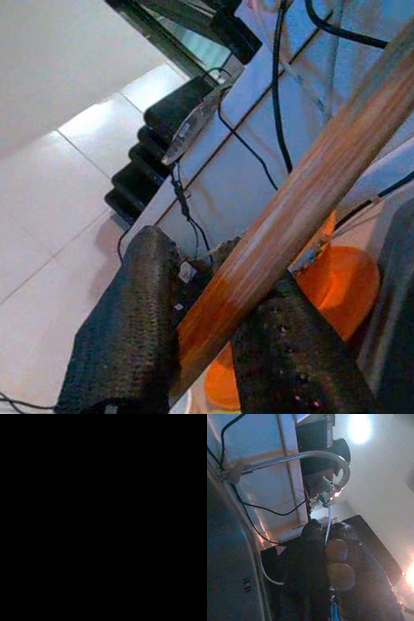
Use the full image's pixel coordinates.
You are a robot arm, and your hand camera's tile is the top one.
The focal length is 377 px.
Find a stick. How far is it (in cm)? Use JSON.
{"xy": [315, 178], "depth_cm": 7.6}
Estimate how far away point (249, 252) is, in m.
0.077
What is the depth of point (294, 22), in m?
0.389
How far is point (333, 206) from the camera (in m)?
0.076
